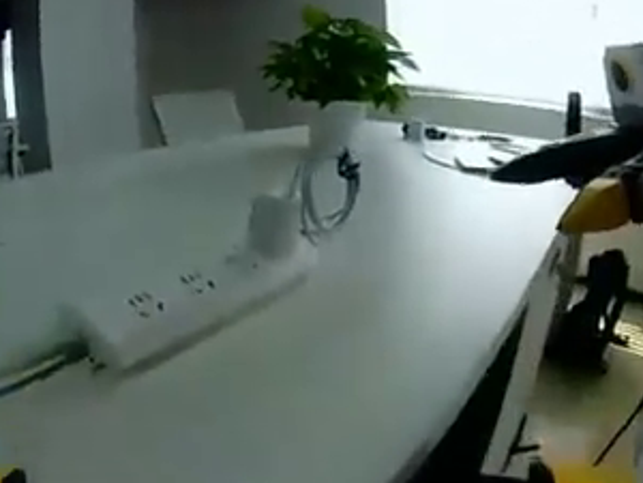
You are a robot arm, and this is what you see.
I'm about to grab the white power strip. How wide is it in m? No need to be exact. 0.05
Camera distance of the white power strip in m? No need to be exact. 0.29
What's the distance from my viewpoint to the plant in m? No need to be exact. 0.97
